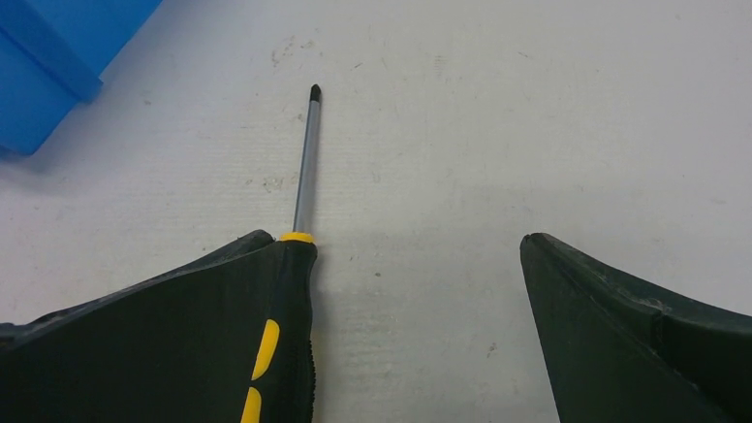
The off-center distance of the screwdriver from the gripper centerline is forty-five millimetres to the left.
Along the camera's viewing axis, the thin metal shaft is two hundred twenty-four millimetres out.
Measured sideways from the fingers, the position of the thin metal shaft is fifty-one millimetres to the left.
The screwdriver lies at roughly one hundred sixty-one millimetres from the camera.
